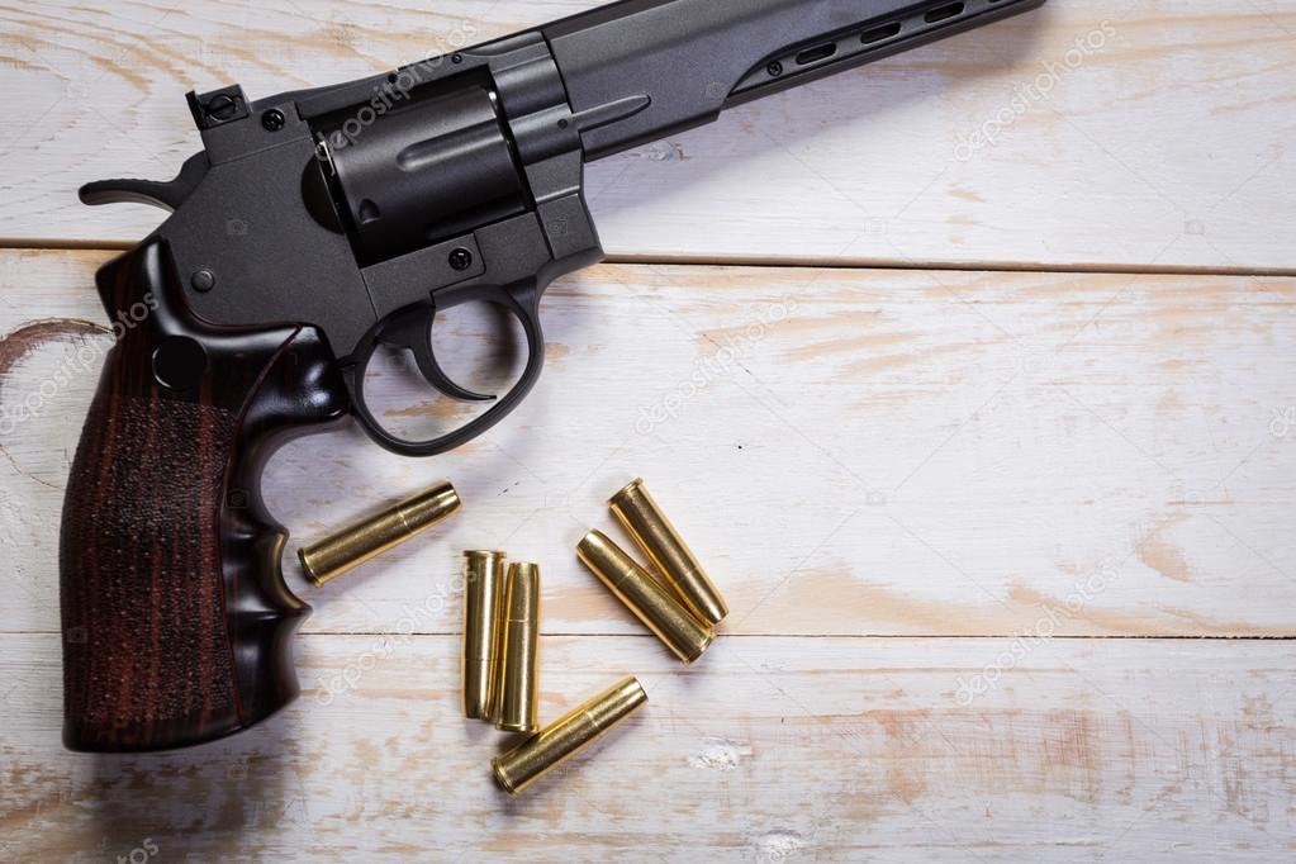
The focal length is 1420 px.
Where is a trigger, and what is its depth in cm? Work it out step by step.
Pixel: (426, 354)
Edge pixels: (397, 321), (466, 400)
Size in the image = √((466 - 397)² + (400 - 321)²) = 105 px
Actual size ≈ 2.2 cm
Distance = focal length · actual size / size in the image = 1420 · 2.2 / 105 = 29.8 cm
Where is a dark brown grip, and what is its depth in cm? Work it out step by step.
Pixel: (180, 520)
Edge pixels: (157, 749), (165, 243)
Size in the image = √((165 - 157)² + (749 - 243)²) = 506 px
Actual size ≈ 9.9 cm
Distance = focal length · actual size / size in the image = 1420 · 9.9 / 506 = 27.8 cm
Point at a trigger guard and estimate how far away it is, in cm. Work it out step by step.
Pixel: (478, 425)
Edge pixels: (370, 436), (544, 332)
Size in the image = √((544 - 370)² + (436 - 332)²) = 203 px
Actual size ≈ 4.3 cm
Distance = focal length · actual size / size in the image = 1420 · 4.3 / 203 = 30.1 cm
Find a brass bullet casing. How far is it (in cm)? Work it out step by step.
Pixel: (520, 650)
Edge pixels: (516, 731), (523, 564)
Size in the image = √((523 - 516)² + (731 - 564)²) = 167 px
Actual size ≈ 3.8 cm
Distance = focal length · actual size / size in the image = 1420 · 3.8 / 167 = 32.3 cm
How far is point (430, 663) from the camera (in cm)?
32.4
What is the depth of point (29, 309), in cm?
32.4
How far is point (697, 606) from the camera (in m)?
0.33
